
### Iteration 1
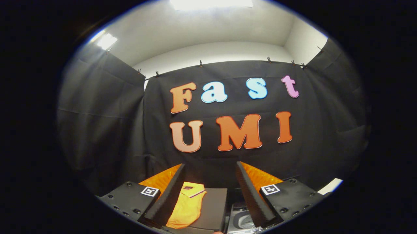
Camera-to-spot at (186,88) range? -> 97.5cm
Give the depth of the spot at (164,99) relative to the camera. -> 96.6cm
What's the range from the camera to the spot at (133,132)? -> 72.4cm
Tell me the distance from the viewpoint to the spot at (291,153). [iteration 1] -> 72.3cm
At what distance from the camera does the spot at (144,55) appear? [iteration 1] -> 162.2cm

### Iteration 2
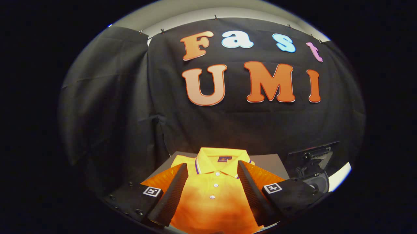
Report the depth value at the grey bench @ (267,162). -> 30.0cm
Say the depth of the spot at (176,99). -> 74.3cm
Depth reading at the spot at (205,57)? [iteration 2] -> 62.0cm

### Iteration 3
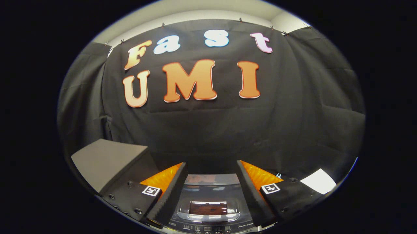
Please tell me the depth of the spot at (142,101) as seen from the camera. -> 68.3cm
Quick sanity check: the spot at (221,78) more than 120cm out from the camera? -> No
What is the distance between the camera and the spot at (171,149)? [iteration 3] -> 78.3cm
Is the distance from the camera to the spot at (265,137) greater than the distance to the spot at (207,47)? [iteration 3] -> Yes
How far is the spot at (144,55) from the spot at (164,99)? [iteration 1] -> 198.7cm
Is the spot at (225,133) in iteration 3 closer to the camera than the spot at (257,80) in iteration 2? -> No
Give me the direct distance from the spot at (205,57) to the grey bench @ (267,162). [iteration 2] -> 79.0cm
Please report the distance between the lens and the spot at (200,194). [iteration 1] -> 40.2cm
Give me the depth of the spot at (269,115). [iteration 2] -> 64.9cm
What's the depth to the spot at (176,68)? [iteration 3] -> 64.1cm
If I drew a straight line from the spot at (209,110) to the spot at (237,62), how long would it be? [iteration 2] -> 43.1cm
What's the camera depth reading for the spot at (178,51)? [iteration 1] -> 162.6cm
